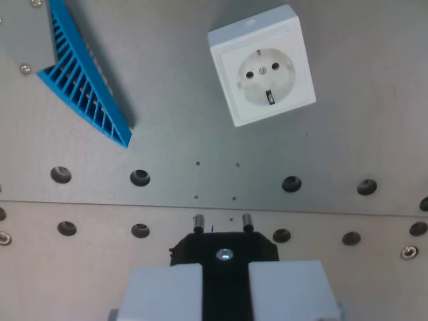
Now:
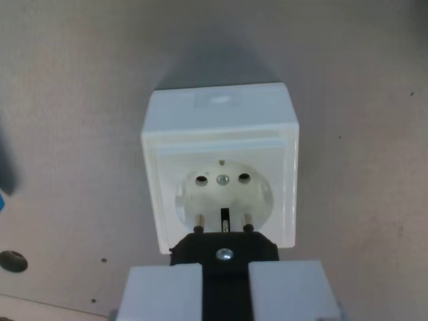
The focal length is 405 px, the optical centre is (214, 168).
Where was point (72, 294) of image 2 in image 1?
[181, 195]
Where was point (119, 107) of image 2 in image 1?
[188, 49]
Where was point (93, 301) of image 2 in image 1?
[196, 197]
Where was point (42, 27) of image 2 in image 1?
[136, 9]
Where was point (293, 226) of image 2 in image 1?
[312, 84]
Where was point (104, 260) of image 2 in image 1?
[198, 163]
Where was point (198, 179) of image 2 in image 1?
[247, 75]
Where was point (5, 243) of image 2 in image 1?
[133, 165]
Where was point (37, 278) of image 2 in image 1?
[157, 187]
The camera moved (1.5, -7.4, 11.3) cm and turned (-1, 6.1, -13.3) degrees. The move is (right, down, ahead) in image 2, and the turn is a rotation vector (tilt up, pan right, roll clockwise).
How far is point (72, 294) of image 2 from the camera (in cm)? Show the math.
Match in image 1: (181, 195)
Lens distortion: small
Corrected for the turn = (181, 195) rotated by (1, -6.1, 13.3) degrees = (133, 175)
Disparity in y = 175 - 294 = -119 px
Pixels from centre = 175 - 168 = 7 px
Depth = (focal length * move down - pixels from centre * move ahead) / disparity = (405 * (-7.4) - 7 * 11.3) / (-119) = (-2997 - 79.1) / (-119) = -3076.1 / (-119) = 25.8 cm
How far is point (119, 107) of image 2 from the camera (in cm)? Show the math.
Match in image 1: (188, 49)
Lens distortion: small
Corrected for the turn = (188, 49) rotated by (1, -6.1, 13.3) degrees = (174, 32)
Disparity in y = 32 - 107 = -75 px
Pixels from centre = 32 - 168 = -136 px
Depth = (focal length * move down - pixels from centre * move ahead) / disparity = (405 * (-7.4) - (-136) * 11.3) / (-75) = (-2997 - (-1536.8)) / (-75) = -1460.2 / (-75) = 19.5 cm
